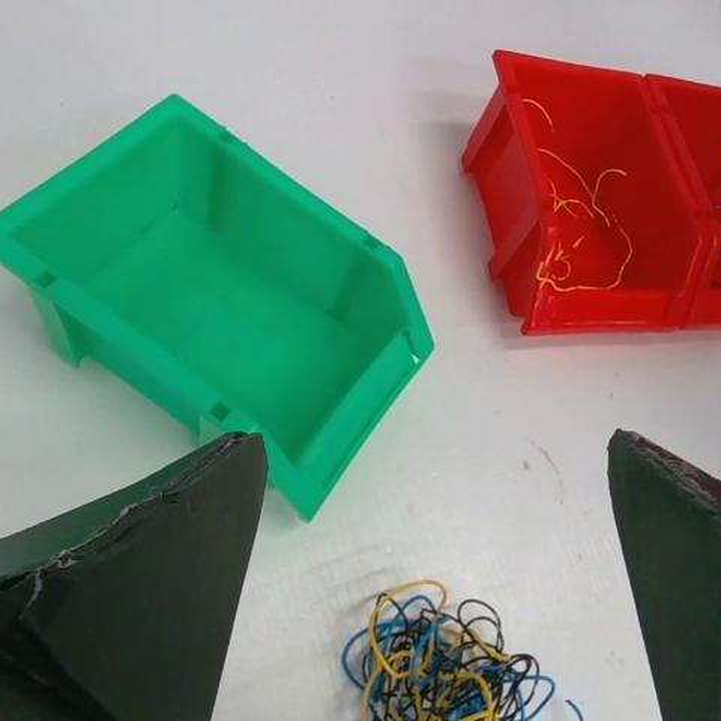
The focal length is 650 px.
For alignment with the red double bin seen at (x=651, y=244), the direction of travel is right.
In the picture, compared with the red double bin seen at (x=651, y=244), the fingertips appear lower.
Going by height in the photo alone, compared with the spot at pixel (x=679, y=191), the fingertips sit lower.
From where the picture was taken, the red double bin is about 44.2cm away.
